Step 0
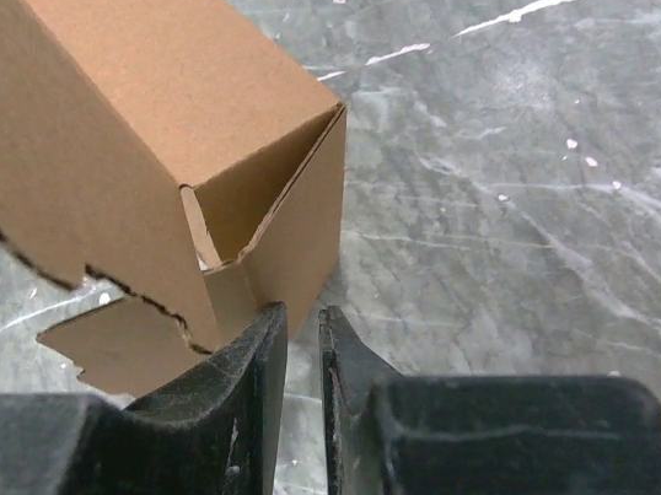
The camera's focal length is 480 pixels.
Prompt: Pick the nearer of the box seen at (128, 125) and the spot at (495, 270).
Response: The box seen at (128, 125) is in front.

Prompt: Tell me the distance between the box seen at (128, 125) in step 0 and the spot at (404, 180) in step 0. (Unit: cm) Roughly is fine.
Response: 12 cm

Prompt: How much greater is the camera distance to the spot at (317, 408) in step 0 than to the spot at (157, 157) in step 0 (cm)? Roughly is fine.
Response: Around 8 cm deeper.

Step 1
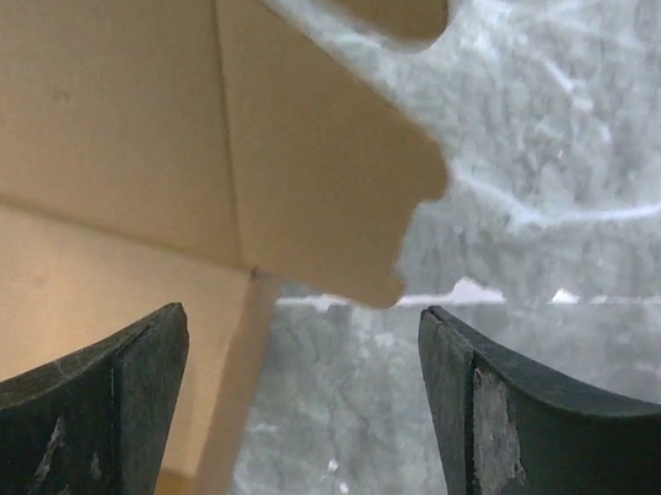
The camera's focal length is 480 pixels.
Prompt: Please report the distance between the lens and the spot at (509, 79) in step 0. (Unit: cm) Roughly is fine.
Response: 21 cm, roughly.

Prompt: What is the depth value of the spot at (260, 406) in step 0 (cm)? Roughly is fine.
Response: The spot at (260, 406) in step 0 sits about 10 cm away.

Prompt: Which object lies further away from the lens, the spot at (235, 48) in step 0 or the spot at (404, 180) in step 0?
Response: The spot at (404, 180) in step 0 is the farther one.

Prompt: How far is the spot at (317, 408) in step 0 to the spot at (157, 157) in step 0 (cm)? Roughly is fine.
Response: Looks like 12 cm.

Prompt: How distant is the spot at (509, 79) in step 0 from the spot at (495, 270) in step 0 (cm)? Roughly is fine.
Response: It comes to 9 cm.

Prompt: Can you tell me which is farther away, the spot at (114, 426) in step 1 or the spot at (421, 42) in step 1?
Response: I'd go with the spot at (421, 42) in step 1.

